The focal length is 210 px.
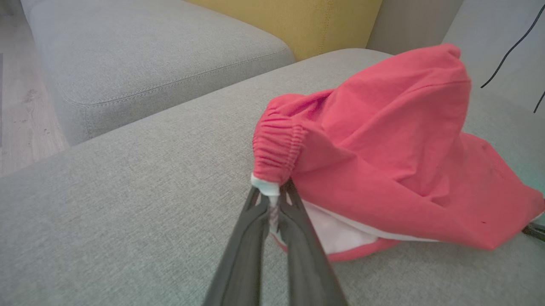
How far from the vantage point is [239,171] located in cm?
18.7

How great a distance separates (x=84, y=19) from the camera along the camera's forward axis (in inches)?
21.42

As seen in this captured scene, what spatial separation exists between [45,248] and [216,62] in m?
0.426

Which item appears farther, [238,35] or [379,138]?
[238,35]

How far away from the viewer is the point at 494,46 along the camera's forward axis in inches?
27.39

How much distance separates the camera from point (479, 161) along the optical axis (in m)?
0.192

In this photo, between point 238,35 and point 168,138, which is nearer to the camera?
point 168,138

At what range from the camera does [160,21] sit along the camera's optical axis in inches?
20.99

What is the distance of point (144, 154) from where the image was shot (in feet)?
0.657

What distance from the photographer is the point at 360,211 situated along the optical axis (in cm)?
10.8

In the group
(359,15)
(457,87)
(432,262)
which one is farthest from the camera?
(359,15)

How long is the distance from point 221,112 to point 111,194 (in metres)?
0.145

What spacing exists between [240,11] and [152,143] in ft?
2.351

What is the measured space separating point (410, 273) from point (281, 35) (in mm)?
695

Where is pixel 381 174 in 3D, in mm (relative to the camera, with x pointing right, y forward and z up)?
(59, 111, -7)

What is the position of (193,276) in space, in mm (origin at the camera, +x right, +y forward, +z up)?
(-49, 126, -70)

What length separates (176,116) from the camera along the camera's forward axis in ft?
0.836

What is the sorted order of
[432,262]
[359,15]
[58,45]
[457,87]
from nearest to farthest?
[457,87] < [432,262] < [58,45] < [359,15]

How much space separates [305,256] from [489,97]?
1.794ft

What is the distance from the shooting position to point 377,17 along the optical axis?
0.689m

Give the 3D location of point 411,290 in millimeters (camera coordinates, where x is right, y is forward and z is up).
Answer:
(93, 135, -86)

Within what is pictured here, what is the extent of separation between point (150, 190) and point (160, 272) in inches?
2.73

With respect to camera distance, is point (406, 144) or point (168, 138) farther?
point (168, 138)
